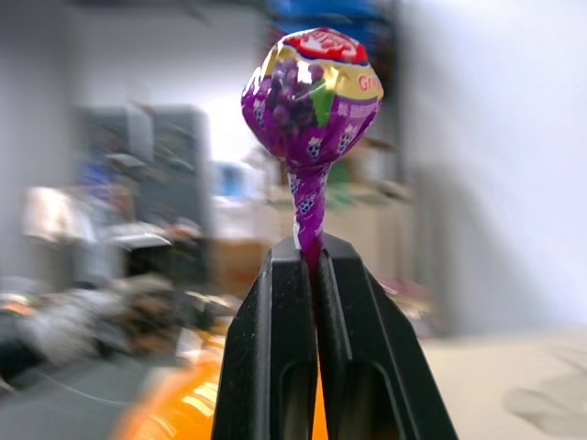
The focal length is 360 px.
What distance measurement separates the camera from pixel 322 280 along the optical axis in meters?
0.077

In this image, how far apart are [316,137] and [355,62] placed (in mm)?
22

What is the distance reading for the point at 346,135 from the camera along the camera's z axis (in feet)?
0.272

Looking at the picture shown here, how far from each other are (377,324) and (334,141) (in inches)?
1.62

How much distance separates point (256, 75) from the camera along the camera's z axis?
0.089 m

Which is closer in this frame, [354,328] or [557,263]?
[354,328]

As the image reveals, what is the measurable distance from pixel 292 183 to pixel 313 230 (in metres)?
0.012

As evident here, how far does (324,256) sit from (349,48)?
1.99 inches

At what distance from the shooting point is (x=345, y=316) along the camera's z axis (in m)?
0.064

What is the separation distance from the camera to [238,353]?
6.1 cm

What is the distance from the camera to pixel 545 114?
796 mm

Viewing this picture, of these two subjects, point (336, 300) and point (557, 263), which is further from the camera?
point (557, 263)

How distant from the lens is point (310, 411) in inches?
2.43

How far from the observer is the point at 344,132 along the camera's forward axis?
0.082 meters

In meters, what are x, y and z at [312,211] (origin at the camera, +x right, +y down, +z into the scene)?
(0.005, -0.002, 0.084)

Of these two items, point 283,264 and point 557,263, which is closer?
point 283,264

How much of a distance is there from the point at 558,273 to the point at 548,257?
0.040m

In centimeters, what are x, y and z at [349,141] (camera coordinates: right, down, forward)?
(1.4, -1.8, 8.4)

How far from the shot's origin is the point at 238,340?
6.3cm

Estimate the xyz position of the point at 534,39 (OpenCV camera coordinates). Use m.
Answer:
(0.551, -0.404, 0.804)
